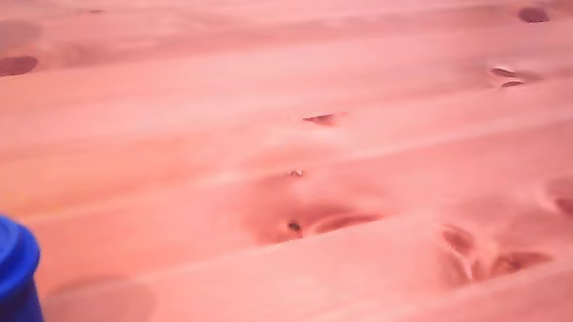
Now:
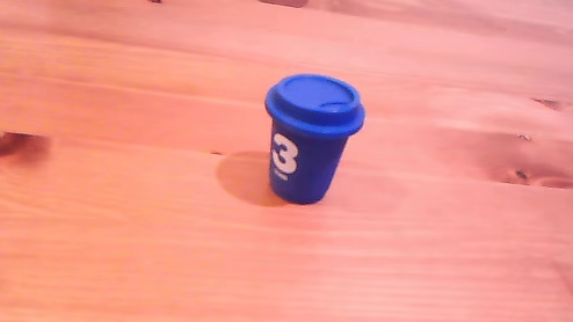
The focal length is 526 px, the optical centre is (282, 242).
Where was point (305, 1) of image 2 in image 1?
[34, 63]
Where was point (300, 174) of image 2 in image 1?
out of view
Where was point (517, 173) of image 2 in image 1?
[289, 225]
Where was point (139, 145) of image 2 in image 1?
out of view
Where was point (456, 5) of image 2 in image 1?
[218, 21]
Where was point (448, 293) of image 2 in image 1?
out of view
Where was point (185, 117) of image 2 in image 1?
out of view
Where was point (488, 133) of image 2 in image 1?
[256, 180]
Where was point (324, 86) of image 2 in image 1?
out of view
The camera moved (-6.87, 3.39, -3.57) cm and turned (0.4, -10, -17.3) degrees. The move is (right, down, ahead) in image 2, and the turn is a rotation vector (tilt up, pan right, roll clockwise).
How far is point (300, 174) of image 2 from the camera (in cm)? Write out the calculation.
Same point in image 1: out of view, so can't triangulate
Depth ≈ 19.4 cm
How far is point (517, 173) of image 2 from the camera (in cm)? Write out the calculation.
Same point in image 1: (289, 225)
Lens distortion: small
Without the rotation = (289, 225) rotated by (-0.4, 10, 17.3) degrees = (385, 245)
Shift in x = 385 - 517 = -132 px
Pixels from centre = 385 - 282 = 103 px
Depth = (focal length * move right - pixels from centre * move ahead) / shift = (526 * (-6.87) - 103 * (-3.57)) / (-132) = (-3613.62 - (-367.71)) / (-132) = -3245.91 / (-132) = 24.6 cm
